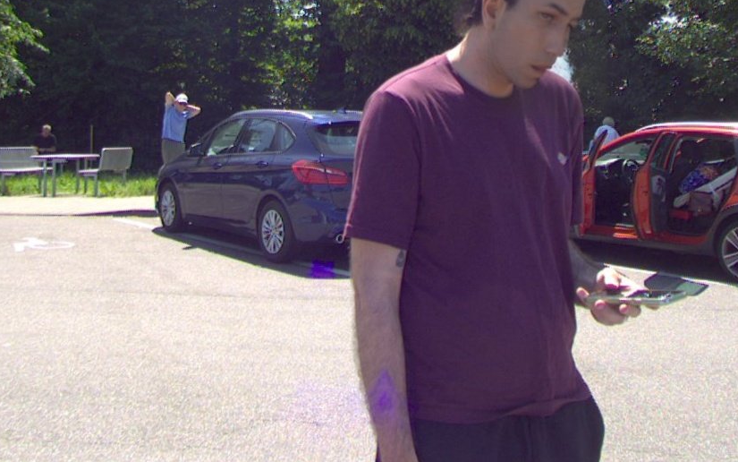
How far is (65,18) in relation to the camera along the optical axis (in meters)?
25.4

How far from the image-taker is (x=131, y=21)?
29661mm

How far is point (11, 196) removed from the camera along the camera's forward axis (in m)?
15.6

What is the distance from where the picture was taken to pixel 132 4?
27435mm

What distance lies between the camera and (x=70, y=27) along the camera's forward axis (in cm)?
2603
